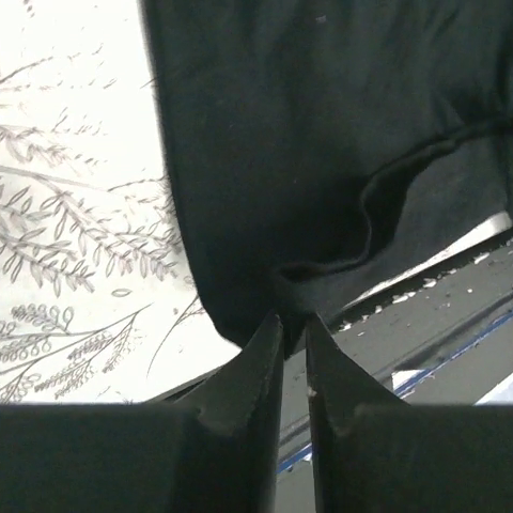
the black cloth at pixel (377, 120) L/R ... Right
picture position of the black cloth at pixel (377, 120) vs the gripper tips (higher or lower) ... Higher
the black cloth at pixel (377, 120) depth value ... 19.3 centimeters
